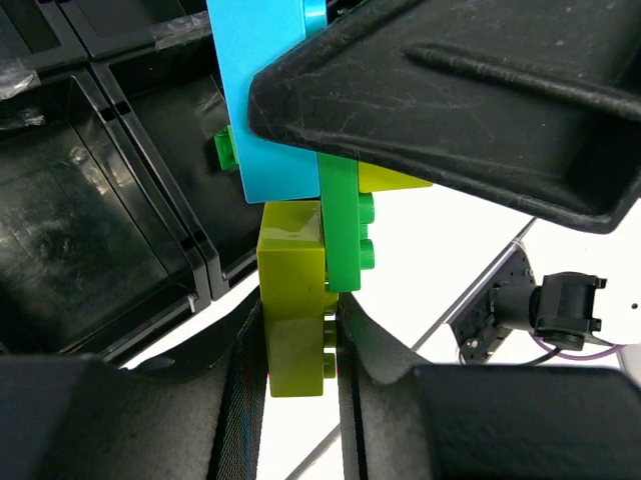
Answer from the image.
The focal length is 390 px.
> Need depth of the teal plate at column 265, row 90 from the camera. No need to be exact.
0.07 metres
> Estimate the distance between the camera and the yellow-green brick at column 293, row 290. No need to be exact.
0.12 metres
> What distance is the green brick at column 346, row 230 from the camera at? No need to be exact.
0.11 metres
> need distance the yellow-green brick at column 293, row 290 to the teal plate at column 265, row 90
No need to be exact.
0.06 metres
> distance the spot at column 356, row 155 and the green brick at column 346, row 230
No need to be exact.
0.03 metres
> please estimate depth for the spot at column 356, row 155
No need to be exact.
0.08 metres
